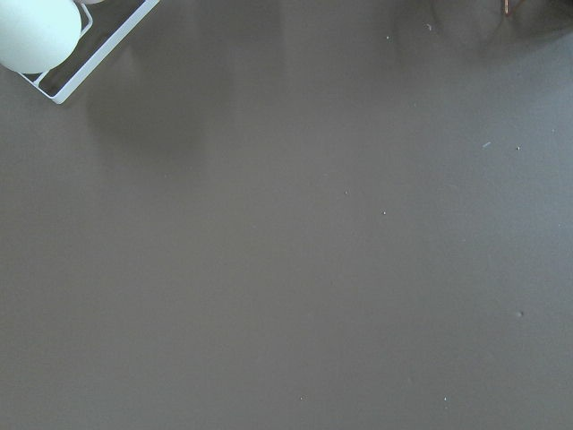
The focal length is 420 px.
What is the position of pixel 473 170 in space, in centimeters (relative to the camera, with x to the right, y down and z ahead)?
(18.4, -4.6, 41.1)

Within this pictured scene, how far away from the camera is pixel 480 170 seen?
41.1cm

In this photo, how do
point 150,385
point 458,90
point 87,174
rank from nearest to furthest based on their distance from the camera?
point 150,385
point 87,174
point 458,90

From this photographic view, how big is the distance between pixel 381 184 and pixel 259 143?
12.6 centimetres

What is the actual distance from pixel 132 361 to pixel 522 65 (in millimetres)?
480

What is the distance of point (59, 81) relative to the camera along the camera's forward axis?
1.309 feet

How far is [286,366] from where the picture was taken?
375 millimetres

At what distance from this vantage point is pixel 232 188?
397mm

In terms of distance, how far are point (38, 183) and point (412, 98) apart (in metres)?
0.37

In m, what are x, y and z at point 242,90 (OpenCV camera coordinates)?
(-0.044, -0.126, 0.412)

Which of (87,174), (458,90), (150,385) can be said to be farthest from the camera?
(458,90)

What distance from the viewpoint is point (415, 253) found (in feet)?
1.30

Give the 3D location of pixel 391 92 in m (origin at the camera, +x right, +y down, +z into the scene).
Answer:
(0.105, -0.125, 0.419)

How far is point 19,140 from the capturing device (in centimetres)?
39.5

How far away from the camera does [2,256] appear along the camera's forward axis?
0.38 m

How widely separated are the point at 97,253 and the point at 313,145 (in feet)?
0.75

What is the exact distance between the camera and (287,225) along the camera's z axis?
39.4 centimetres

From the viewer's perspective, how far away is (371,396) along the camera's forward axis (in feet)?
1.23

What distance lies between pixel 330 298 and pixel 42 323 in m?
0.26

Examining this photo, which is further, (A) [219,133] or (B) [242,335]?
(A) [219,133]

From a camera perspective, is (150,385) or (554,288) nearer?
(150,385)

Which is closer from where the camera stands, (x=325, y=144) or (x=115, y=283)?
(x=115, y=283)

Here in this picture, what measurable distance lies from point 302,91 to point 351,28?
0.09m
